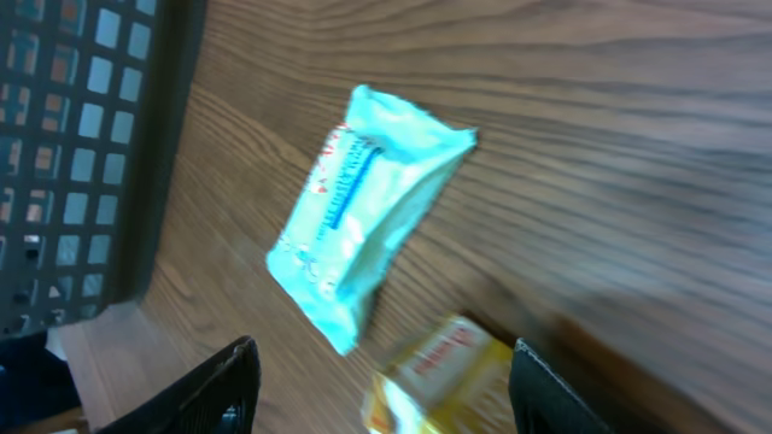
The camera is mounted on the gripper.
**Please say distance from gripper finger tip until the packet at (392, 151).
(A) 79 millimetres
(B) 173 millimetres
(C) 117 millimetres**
(C)

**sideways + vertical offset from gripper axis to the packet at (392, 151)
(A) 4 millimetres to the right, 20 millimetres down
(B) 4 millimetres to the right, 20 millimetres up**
(B)

